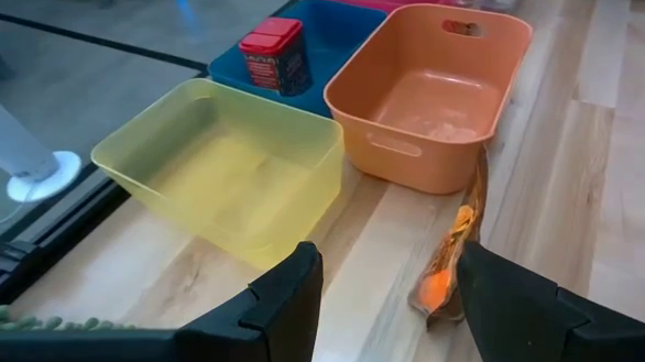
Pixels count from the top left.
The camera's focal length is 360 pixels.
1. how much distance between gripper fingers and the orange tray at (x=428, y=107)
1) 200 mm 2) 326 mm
2) 326 mm
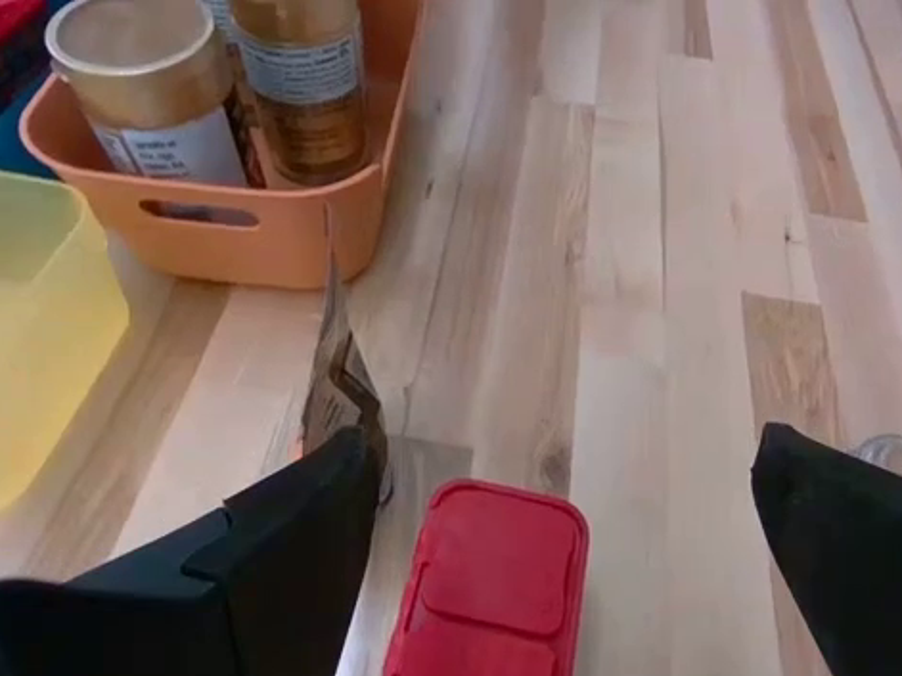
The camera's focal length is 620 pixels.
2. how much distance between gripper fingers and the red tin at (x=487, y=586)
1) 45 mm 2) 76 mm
2) 76 mm
